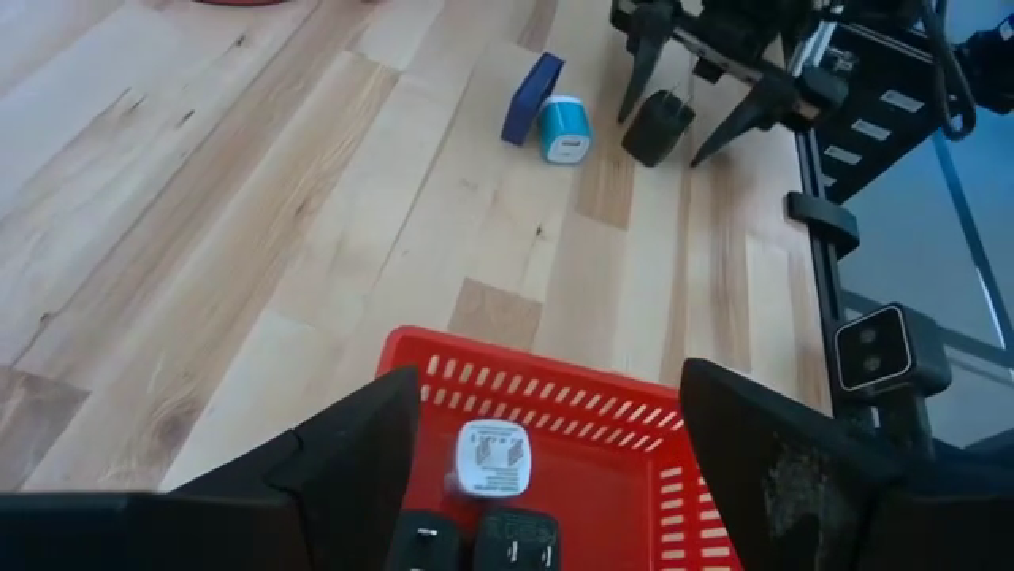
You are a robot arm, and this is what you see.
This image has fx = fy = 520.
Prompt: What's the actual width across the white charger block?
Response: The white charger block: about 30 mm.

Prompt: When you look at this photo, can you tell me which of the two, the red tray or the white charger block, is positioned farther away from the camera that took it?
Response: The more distant is the red tray.

